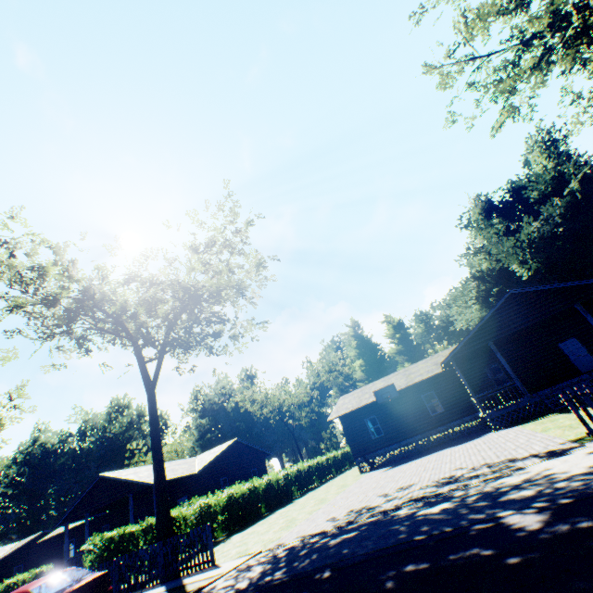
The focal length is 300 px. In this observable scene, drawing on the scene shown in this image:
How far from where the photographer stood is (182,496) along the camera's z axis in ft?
85.4

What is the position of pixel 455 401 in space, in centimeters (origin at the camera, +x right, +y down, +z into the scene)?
(1198, 793, 2236)

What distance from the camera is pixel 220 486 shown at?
26.9 metres

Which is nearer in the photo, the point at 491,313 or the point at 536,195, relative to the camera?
the point at 491,313

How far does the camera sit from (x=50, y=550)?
43.2 meters

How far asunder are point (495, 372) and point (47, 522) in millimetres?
101705

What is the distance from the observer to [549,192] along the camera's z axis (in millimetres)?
30812

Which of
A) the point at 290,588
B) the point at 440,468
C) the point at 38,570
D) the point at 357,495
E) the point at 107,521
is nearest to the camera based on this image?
the point at 290,588

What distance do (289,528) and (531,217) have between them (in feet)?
116

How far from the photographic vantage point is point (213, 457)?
2720cm

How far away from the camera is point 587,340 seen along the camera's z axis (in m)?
20.2

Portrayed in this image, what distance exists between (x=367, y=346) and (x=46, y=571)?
2221 inches

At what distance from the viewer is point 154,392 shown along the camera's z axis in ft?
56.5

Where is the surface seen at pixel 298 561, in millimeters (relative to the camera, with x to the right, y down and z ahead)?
(55, 6246, 6977)

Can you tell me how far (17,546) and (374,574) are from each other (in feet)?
204

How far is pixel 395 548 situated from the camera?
18.2ft

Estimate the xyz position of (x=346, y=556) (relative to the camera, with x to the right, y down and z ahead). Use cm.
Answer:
(104, 535, 611)

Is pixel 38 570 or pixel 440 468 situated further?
pixel 38 570

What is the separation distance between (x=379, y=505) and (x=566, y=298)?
16.5m

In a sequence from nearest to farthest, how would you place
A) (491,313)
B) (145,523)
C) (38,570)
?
(145,523), (491,313), (38,570)

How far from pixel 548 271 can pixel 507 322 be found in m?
17.0

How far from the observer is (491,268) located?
3522 cm

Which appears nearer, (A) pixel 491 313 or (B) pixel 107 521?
(A) pixel 491 313
